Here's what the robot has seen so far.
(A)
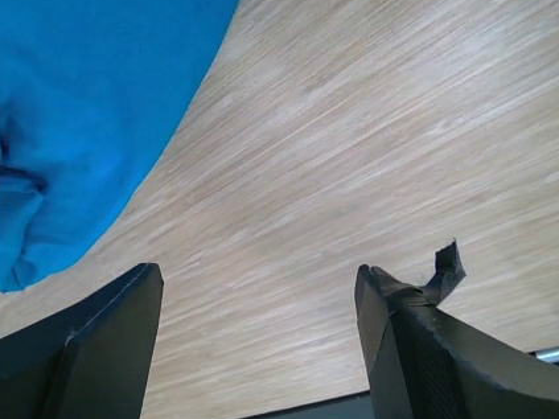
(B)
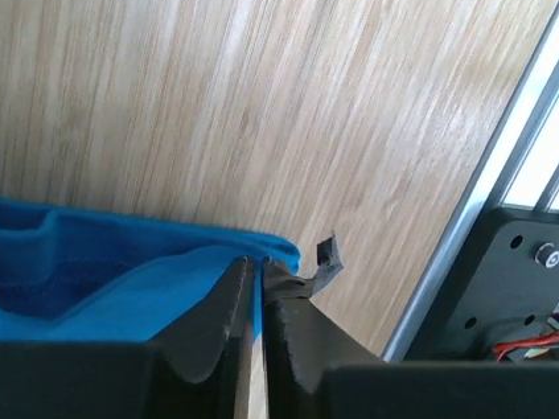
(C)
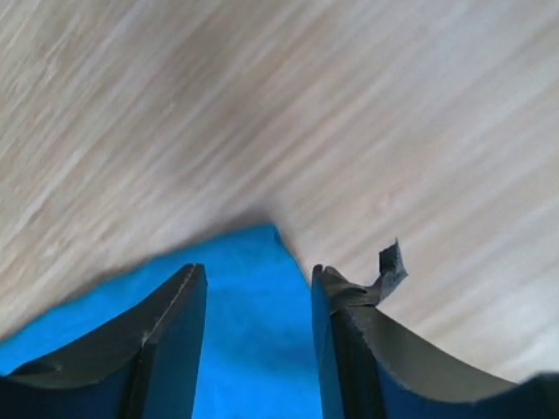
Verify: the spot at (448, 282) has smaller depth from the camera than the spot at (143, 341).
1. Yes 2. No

2. No

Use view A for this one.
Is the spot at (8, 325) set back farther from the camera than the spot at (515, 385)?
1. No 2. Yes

2. Yes

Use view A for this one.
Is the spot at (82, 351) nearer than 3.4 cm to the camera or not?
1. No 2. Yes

1. No

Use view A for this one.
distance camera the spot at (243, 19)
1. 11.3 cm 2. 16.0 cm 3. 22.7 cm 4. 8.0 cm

3. 22.7 cm

